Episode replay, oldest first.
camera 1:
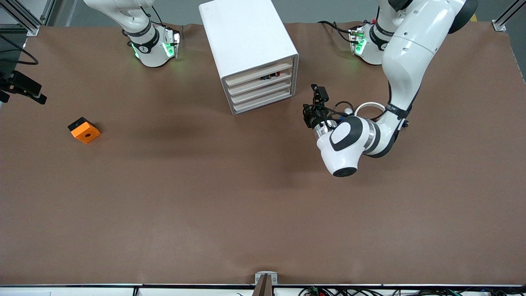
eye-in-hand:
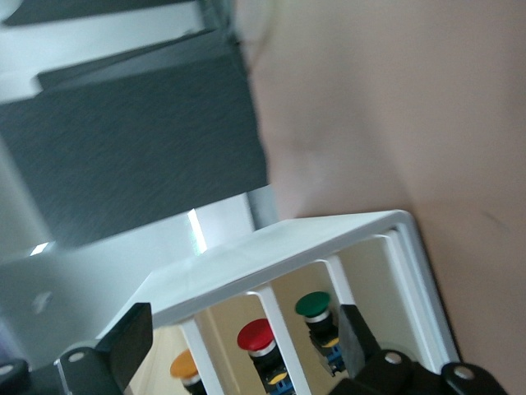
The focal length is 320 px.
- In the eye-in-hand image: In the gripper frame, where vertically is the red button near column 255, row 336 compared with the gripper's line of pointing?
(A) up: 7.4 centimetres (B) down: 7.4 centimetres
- B
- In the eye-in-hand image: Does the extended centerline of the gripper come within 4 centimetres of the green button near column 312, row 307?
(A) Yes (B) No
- B
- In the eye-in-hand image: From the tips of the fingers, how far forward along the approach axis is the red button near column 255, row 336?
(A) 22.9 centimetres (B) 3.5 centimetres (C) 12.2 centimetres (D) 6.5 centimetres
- C
